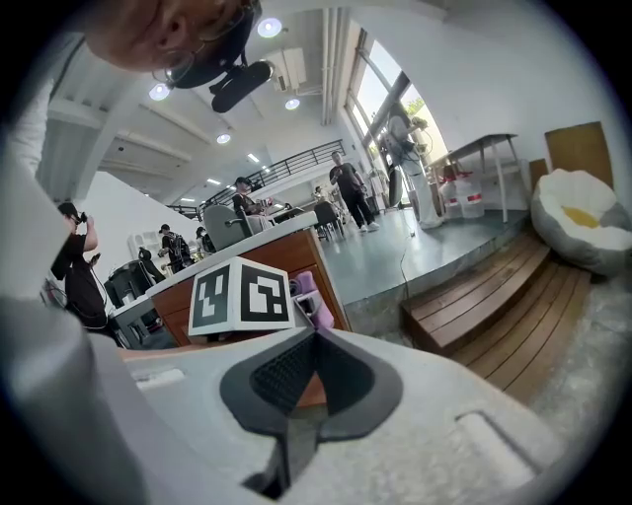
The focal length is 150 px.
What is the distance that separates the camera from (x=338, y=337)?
90 mm

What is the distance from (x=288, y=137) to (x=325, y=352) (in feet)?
23.454

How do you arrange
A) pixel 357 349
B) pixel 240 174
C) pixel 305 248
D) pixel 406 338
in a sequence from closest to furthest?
pixel 357 349
pixel 305 248
pixel 406 338
pixel 240 174

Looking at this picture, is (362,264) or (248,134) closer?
(362,264)

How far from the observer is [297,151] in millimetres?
5483

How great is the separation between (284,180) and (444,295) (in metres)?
6.499

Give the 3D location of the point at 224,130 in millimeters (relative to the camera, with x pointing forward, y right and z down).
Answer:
(4190, -3554, -4677)

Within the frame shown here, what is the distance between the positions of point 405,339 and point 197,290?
0.943 m

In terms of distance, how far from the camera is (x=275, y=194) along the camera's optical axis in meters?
5.992

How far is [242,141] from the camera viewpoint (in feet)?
15.720

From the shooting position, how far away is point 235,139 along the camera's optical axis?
15.171ft

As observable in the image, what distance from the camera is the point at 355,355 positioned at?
0.069 metres

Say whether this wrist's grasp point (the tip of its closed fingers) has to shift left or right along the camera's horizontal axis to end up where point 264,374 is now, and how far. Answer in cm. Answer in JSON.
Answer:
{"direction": "left", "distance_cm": 1.9}

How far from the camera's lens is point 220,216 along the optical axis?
33.33 inches

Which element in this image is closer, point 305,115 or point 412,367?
point 412,367

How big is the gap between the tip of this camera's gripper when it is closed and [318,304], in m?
0.152

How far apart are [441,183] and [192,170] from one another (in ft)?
25.433

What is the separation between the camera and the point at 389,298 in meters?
0.740

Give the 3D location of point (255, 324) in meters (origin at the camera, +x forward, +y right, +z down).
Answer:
(0.111, -0.051, 0.059)

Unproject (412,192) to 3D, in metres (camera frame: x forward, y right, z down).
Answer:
(2.038, 1.491, -0.951)

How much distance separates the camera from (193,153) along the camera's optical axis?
409.4cm

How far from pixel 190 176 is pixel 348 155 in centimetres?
658.5

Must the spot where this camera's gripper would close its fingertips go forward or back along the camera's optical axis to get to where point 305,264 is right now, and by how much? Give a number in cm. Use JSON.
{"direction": "forward", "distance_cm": 19.4}

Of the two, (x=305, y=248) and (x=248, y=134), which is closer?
(x=305, y=248)

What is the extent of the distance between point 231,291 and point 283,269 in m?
0.192

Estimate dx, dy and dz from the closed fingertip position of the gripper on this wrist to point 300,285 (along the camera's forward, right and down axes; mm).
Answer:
(149, -23, 4)

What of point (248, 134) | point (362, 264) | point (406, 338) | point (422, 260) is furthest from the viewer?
point (248, 134)
